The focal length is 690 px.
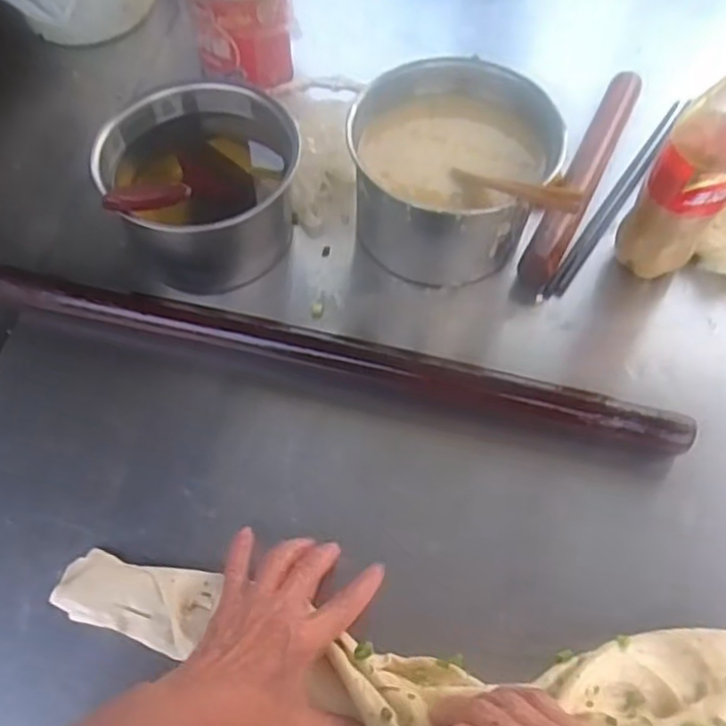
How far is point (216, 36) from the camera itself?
2.263ft

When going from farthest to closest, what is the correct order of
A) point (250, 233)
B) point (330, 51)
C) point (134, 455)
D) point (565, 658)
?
point (330, 51)
point (250, 233)
point (134, 455)
point (565, 658)

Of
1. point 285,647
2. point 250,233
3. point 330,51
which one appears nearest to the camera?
point 285,647

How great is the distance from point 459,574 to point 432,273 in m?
0.27

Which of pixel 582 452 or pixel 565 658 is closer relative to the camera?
pixel 565 658

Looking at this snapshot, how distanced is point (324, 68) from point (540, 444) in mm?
481

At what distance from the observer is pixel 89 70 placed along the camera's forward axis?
0.83 metres

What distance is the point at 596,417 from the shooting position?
1.799ft

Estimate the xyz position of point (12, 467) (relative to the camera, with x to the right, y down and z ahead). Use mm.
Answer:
(-284, 85, 534)

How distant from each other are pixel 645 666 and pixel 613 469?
16.0 centimetres

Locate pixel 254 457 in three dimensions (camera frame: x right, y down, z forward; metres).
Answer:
(-0.089, 0.077, 0.548)

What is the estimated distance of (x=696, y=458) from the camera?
0.57 m

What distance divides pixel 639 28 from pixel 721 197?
999 millimetres

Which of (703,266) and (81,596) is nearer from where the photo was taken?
(81,596)

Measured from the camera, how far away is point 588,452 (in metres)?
0.58

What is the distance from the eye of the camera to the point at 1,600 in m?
0.49

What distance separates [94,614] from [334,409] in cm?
23.9

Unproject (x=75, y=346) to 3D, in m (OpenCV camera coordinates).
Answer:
(-0.249, -0.014, 0.579)

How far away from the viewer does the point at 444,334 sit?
73.0cm

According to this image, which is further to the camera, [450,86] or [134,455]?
[450,86]

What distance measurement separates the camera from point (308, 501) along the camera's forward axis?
53.7cm

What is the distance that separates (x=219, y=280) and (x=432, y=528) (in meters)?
0.29

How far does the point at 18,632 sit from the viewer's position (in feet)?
1.57
